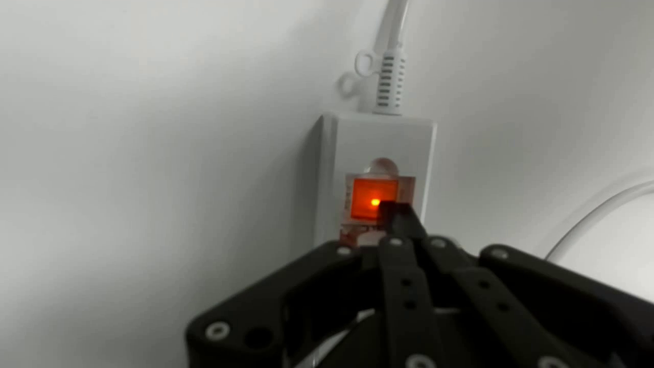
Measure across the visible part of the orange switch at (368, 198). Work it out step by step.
Real size ≈ 2.0 cm
Endpoints: (352, 197), (395, 200)
Apparent size = √((395 − 352)² + (200 − 197)²) = 43 px
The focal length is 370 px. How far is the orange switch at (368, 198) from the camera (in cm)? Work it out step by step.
Distance = focal length × real size / apparent size = 370 × 2.0 / 43 = 17.2 cm
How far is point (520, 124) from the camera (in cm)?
21.3
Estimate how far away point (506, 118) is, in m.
0.211
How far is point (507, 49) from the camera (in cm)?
20.3
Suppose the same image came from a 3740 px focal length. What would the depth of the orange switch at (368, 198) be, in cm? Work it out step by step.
Distance = focal length × real size / apparent size = 3740 × 2.0 / 43 = 174.0 cm
